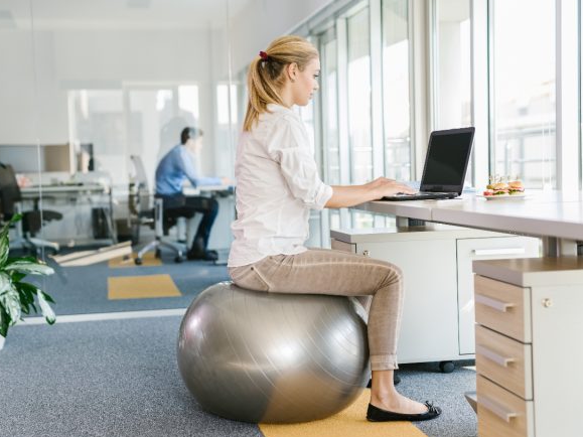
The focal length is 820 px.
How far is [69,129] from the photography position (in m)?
5.20

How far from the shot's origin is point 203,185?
5455 mm

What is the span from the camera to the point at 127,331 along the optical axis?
15.8 ft

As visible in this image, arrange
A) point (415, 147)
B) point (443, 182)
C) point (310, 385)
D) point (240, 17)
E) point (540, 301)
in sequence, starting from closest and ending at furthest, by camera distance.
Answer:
point (540, 301)
point (310, 385)
point (443, 182)
point (415, 147)
point (240, 17)

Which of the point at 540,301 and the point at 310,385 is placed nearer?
the point at 540,301

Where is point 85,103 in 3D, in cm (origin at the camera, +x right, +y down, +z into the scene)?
(-132, -74, 524)

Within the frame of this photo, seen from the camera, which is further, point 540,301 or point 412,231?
point 412,231

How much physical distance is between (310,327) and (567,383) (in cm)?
90

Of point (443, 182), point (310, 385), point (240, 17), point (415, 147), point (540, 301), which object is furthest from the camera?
point (240, 17)

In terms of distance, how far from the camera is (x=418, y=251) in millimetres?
3478

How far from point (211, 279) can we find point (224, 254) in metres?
0.20

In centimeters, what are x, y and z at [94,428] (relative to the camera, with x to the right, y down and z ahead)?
(-70, 75, 292)

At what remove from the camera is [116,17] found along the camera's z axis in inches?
210

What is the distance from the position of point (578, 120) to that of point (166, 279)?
299cm

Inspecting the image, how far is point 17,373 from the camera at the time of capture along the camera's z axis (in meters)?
3.85

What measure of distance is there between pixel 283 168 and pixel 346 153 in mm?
3178

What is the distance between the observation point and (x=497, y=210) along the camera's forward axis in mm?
2297

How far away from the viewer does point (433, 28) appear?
4596mm

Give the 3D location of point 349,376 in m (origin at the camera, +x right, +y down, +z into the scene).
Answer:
(0.20, 0.53, 2.79)

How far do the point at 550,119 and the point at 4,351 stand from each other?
9.80 ft

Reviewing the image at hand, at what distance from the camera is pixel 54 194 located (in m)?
5.23

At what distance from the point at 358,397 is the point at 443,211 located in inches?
35.1
